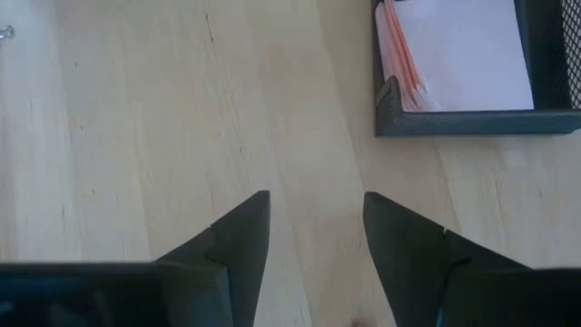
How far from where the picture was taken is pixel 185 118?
20.3 centimetres

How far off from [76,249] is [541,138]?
0.993ft

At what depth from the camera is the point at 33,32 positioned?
0.222 meters

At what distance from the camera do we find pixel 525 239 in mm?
164

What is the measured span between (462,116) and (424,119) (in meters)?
0.017

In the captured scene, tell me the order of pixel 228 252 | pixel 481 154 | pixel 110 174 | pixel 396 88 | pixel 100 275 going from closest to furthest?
1. pixel 100 275
2. pixel 228 252
3. pixel 396 88
4. pixel 481 154
5. pixel 110 174

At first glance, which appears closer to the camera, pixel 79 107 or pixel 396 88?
pixel 396 88

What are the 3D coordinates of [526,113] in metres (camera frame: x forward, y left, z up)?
(0.140, -0.114, 0.024)

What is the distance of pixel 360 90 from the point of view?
189mm

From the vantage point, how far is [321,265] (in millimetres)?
176

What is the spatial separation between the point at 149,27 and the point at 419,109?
19.6cm

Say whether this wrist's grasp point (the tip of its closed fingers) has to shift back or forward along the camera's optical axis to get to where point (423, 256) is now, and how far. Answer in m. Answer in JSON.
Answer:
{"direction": "back", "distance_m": 0.043}

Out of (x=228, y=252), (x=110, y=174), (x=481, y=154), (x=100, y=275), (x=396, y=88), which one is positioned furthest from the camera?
(x=110, y=174)

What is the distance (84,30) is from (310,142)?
0.189m

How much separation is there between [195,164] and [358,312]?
136 millimetres

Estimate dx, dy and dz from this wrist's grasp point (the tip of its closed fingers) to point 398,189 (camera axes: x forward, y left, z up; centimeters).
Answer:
(6.8, -5.6, 0.3)

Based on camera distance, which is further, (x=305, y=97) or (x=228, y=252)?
(x=305, y=97)

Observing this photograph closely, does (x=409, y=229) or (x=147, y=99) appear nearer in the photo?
(x=409, y=229)

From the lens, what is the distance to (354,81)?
0.190 meters

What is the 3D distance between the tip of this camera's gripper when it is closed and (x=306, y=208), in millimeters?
74

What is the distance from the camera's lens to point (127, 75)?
0.209m

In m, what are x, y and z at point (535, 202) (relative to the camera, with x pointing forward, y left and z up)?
(0.167, -0.141, -0.022)

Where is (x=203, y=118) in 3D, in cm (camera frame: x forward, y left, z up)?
(20.1, 5.9, 3.1)

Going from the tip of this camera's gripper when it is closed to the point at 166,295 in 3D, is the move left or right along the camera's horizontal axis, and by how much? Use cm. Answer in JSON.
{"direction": "left", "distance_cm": 2.7}

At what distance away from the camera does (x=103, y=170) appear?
0.201 metres

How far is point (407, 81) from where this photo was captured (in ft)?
0.532

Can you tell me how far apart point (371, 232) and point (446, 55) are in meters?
0.137
